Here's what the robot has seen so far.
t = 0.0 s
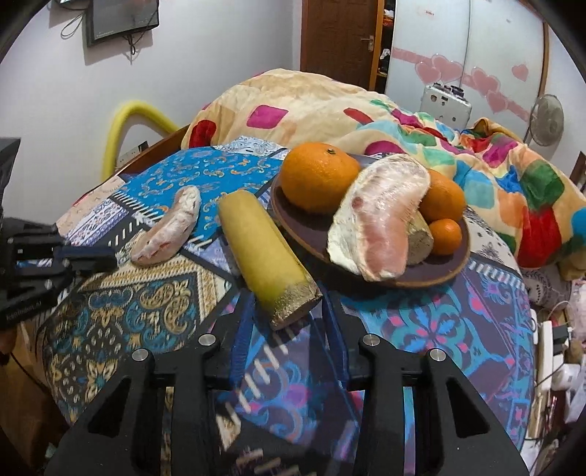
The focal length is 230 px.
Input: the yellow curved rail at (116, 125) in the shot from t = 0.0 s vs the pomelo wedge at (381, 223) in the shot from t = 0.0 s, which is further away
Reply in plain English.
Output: Comparing the pomelo wedge at (381, 223) in the shot from t = 0.0 s and the yellow curved rail at (116, 125) in the shot from t = 0.0 s, the more distant object is the yellow curved rail.
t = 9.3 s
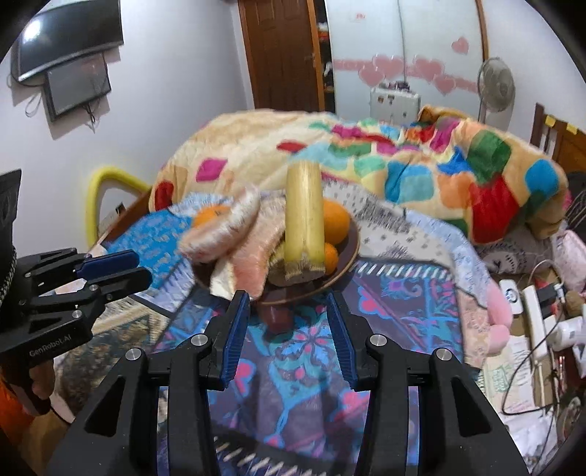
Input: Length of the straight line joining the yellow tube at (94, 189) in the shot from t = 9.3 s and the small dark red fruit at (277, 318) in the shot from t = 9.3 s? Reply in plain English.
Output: Straight-line distance, the yellow tube at (94, 189) in the shot from t = 9.3 s to the small dark red fruit at (277, 318) in the shot from t = 9.3 s: 1296 millimetres.
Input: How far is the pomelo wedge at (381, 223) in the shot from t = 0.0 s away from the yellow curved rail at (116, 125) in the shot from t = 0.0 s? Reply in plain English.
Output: The distance of the pomelo wedge at (381, 223) in the shot from t = 0.0 s from the yellow curved rail at (116, 125) in the shot from t = 0.0 s is about 1251 millimetres.
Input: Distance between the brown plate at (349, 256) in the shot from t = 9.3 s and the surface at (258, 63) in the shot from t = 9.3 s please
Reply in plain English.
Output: A straight line from the brown plate at (349, 256) in the shot from t = 9.3 s to the surface at (258, 63) in the shot from t = 9.3 s would be 2785 millimetres long.
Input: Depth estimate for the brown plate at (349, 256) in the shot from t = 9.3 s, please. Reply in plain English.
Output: From where the picture was taken, the brown plate at (349, 256) in the shot from t = 9.3 s is about 214 millimetres away.
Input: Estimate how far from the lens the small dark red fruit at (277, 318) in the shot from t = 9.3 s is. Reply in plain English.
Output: The picture puts the small dark red fruit at (277, 318) in the shot from t = 9.3 s at a depth of 182 millimetres.
